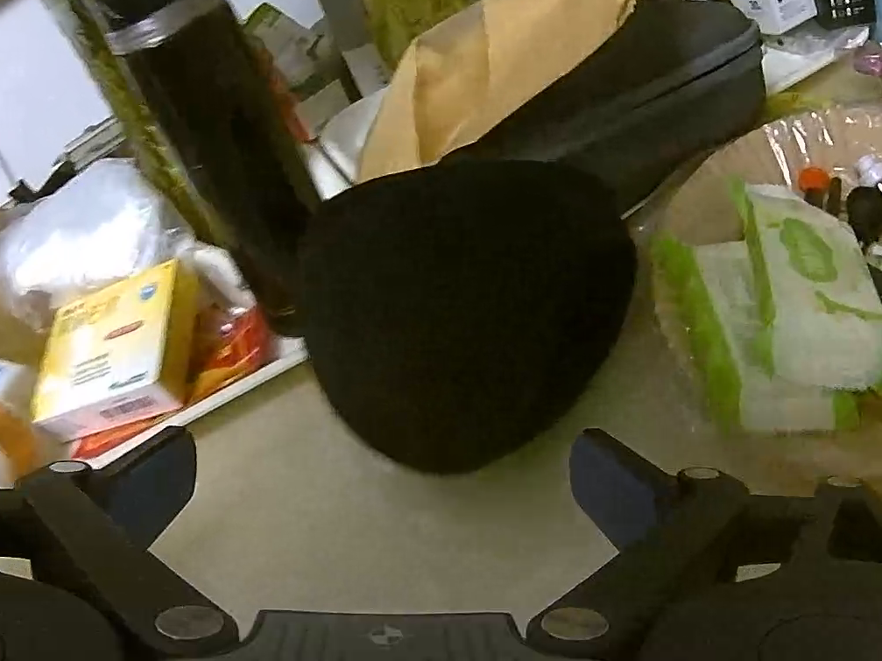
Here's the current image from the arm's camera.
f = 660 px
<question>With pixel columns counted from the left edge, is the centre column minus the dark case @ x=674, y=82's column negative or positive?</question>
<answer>Negative</answer>
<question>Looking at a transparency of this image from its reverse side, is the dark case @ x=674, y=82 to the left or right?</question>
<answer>Left</answer>
